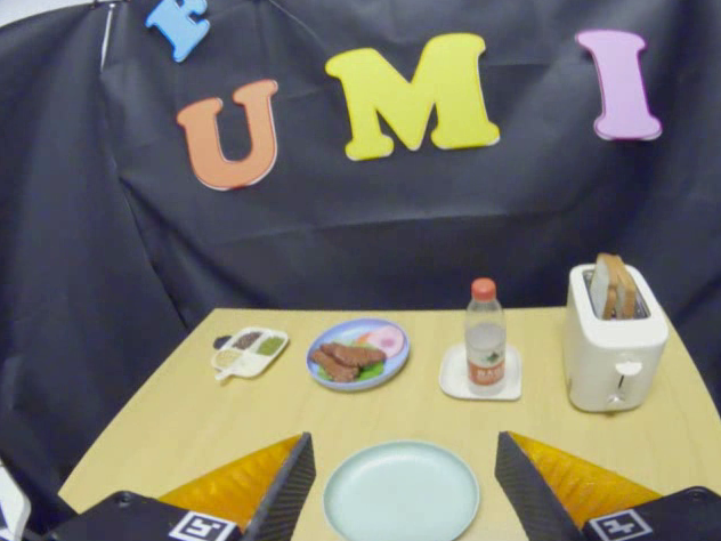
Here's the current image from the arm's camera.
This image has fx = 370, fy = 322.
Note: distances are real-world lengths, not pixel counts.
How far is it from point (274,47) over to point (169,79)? approx. 370mm
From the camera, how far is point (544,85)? approx. 616mm
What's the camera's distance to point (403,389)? approx. 595mm
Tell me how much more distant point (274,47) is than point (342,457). approx. 256mm
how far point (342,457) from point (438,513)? approx. 180mm
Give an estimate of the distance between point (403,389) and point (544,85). approx. 762mm
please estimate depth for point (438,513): approx. 354mm
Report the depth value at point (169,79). approx. 837mm
